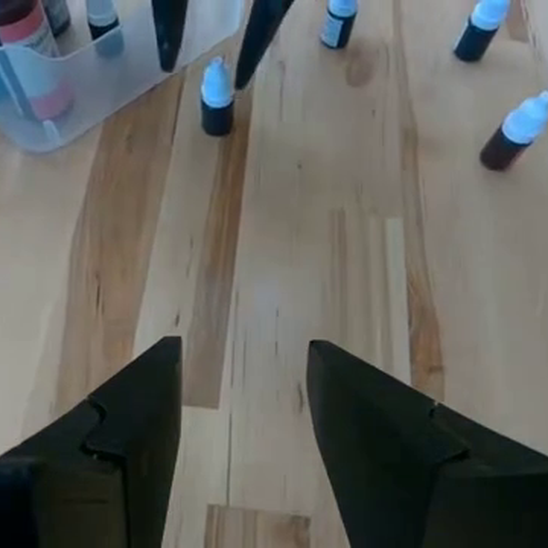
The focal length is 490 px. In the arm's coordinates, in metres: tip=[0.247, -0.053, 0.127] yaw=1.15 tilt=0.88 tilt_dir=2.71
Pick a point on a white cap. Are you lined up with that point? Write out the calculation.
White cap: at (525, 122)
Going straight down, the gripper lands at: (229, 465)
Offset right in the picture ≈ 0.155 m
Offset up in the picture ≈ 0.159 m
Picture right, in the arm's axes = (cos(yaw), sin(yaw)) = (cos(1.15), sin(1.15)) = (0.408, 0.913)
Picture up, in the arm's axes = (-sin(yaw), cos(yaw)) = (-0.913, 0.408)
Move = offset right × picture right + offset up × picture up = 0.155 × (0.408, 0.913) + 0.159 × (-0.913, 0.408) = (-0.082, 0.206) m
Target = tip + move = (0.247, -0.053) + (-0.082, 0.206) = (0.165, 0.153) m
Distance to move = √((-0.082)² + 0.206²) = 0.222 m
Lined up (within 0.02 m)? 0.222 ≥ 0.02, so no
